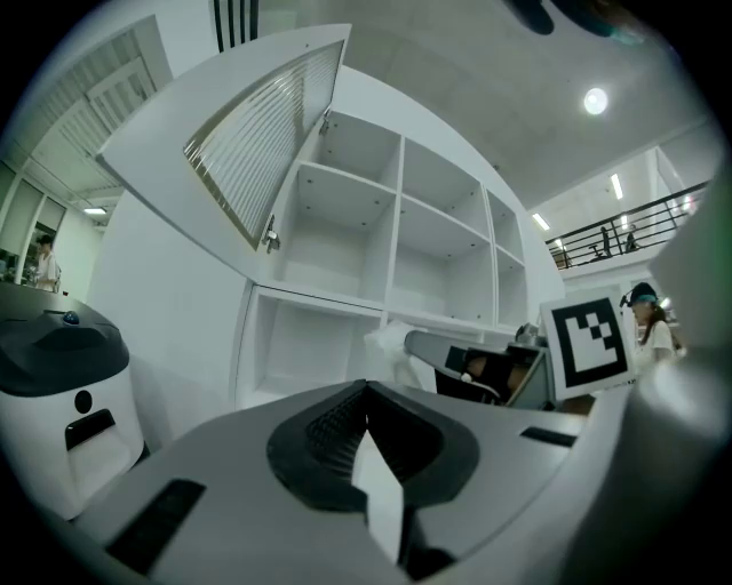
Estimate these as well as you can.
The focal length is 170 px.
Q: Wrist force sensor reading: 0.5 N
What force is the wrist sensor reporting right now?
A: The wrist force sensor is reporting 0.5 N.
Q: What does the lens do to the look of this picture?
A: The wide fisheye lens bends straight lines into curves and leaves the corners dark.
Q: checking depth order, the spot at pixel (379,387) or the shelf seen at (395,230) nearer the camera? Use a full sentence.
A: In the comparison between the spot at pixel (379,387) and the shelf seen at (395,230), the closer to the camera is the spot at pixel (379,387).
Q: Is the spot at pixel (220,199) nearer the camera than the spot at pixel (297,325) is?
A: yes
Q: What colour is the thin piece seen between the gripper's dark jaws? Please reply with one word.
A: White
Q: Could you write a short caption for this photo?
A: A robot gripper's fisheye view of an open, empty white cabinet in a bright indoor space.
